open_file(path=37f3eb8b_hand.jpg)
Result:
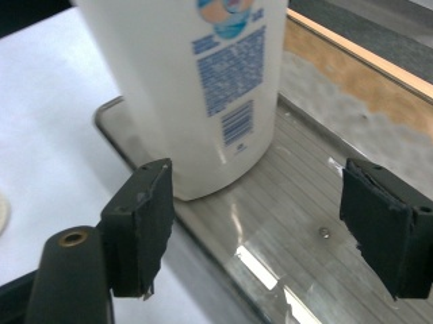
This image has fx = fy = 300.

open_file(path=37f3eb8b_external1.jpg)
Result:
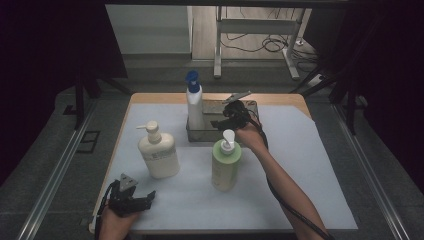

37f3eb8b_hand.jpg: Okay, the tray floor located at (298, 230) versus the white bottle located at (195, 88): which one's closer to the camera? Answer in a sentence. The white bottle is closer to the camera.
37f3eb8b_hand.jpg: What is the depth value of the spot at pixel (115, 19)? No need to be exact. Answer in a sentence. It's 104mm away.
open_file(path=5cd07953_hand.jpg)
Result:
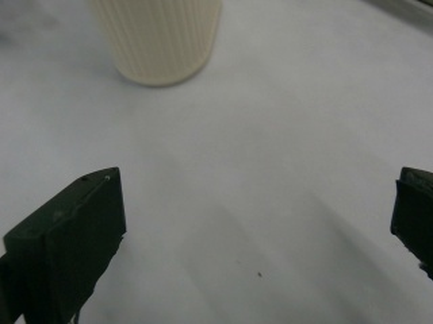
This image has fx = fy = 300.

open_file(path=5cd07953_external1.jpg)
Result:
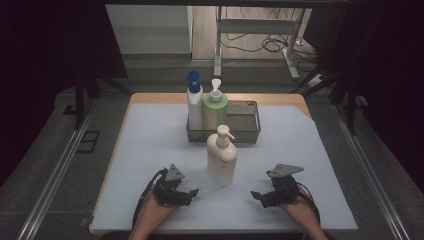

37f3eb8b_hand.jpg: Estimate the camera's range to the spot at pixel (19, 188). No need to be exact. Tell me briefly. 240mm from the camera.
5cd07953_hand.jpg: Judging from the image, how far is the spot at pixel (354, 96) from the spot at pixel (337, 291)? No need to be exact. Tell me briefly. Roughly 96mm.
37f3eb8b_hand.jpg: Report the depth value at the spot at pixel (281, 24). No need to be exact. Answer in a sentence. The spot at pixel (281, 24) sits about 141mm away.
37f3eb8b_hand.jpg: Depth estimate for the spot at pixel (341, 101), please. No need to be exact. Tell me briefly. 217mm, roughly.
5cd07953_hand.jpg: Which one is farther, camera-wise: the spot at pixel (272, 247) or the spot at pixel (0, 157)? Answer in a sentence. The spot at pixel (0, 157), it's more distant.
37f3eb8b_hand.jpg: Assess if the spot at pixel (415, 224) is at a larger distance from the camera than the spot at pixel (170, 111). No.
